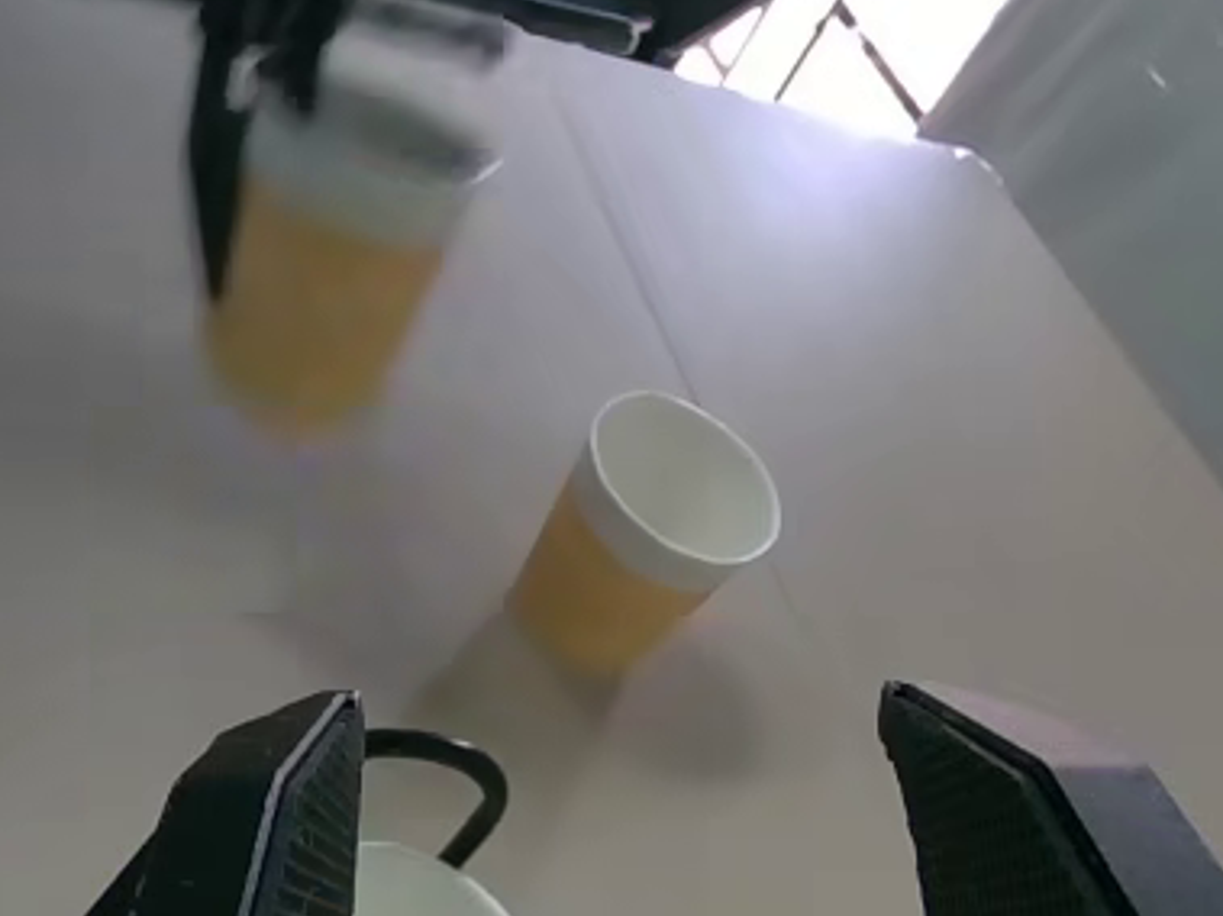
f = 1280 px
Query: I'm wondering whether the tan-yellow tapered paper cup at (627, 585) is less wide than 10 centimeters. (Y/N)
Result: Y
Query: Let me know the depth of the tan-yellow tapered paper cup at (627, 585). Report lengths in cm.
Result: 42.7 centimeters
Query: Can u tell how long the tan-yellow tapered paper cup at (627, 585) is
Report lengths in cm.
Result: 10.0 centimeters
